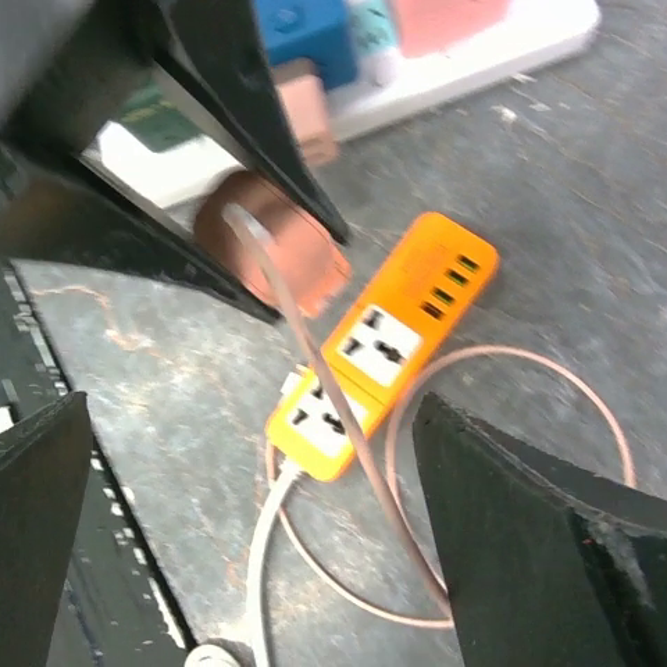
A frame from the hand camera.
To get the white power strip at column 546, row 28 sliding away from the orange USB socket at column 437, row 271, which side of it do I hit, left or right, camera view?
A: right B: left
B
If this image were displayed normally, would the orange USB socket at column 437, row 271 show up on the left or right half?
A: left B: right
B
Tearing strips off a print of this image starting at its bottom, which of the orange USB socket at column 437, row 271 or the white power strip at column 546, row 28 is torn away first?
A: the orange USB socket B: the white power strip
A
